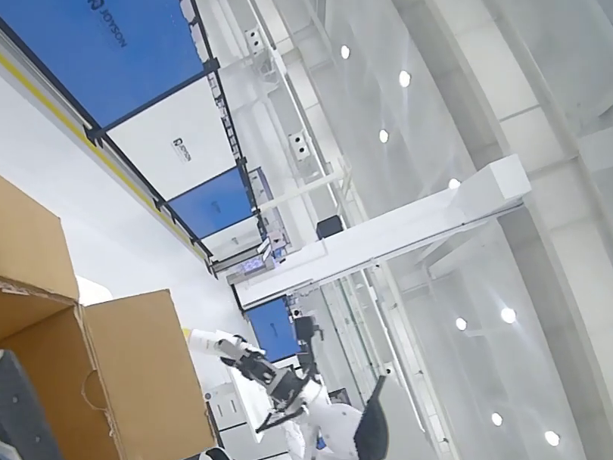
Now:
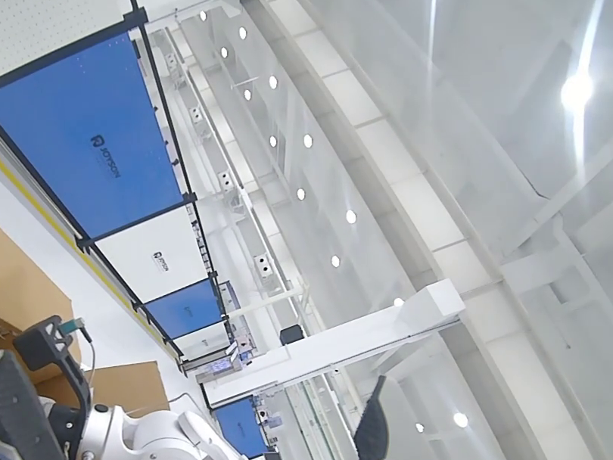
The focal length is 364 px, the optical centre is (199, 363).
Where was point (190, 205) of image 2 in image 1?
[212, 75]
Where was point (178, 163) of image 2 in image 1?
[196, 22]
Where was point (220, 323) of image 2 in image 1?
[251, 218]
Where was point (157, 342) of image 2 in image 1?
[184, 243]
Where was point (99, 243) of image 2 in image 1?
[111, 132]
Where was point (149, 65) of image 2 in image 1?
out of view
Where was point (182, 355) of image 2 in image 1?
[212, 255]
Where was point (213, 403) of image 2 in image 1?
[245, 304]
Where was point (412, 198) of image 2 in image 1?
[479, 53]
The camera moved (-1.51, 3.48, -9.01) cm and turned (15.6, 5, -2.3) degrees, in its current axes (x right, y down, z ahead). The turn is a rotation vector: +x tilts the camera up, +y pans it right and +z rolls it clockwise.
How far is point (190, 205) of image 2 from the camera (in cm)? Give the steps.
Same point in image 1: (212, 75)
Lens distortion: too large to triangulate
Depth: about 326.4 cm
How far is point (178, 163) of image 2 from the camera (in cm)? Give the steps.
Same point in image 1: (196, 22)
Lens distortion: too large to triangulate
Depth: about 282.8 cm
